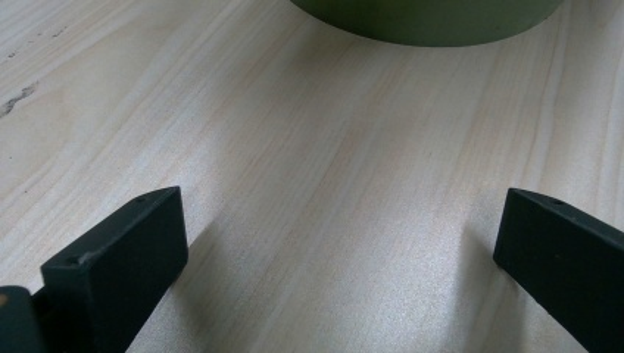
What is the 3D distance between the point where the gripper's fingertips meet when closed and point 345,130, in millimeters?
25

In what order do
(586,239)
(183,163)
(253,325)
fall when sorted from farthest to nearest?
(183,163)
(253,325)
(586,239)

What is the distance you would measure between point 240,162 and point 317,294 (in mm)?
51

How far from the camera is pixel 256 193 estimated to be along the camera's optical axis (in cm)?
10.6

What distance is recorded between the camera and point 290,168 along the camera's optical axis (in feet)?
0.36

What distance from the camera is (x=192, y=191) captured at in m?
0.11

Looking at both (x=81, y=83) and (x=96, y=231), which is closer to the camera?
(x=96, y=231)

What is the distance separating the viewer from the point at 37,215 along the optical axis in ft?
0.34

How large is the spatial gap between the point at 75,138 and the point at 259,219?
0.08 metres

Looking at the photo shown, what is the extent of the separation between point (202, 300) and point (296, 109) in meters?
0.07

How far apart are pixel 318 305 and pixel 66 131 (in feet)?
0.36

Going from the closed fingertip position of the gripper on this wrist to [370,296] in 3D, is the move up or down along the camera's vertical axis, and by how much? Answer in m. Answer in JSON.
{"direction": "down", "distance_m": 0.027}

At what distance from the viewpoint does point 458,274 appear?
0.09 metres

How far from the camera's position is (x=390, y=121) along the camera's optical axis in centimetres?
11.9

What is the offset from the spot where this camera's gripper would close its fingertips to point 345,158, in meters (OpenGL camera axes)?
(0.002, 0.014, 0.001)

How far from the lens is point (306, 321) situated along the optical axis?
0.09 metres

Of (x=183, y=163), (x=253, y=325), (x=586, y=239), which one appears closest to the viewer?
(x=586, y=239)

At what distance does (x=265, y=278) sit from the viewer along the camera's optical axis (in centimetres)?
9.4

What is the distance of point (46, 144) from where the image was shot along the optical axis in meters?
0.11

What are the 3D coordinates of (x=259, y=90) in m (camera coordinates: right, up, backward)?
(-0.021, 0.034, -0.126)

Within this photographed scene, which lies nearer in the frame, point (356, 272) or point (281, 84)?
point (356, 272)

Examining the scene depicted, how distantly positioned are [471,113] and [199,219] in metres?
0.10

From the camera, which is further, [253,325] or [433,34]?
[433,34]

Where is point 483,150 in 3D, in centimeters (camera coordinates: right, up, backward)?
(6.1, 0.9, -11.4)

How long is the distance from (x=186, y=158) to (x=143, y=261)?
0.05 meters

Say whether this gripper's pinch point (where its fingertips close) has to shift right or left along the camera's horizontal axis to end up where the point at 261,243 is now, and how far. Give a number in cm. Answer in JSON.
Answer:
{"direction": "left", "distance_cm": 2.5}

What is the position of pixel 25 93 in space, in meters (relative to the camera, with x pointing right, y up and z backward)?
(-0.113, 0.033, -0.125)
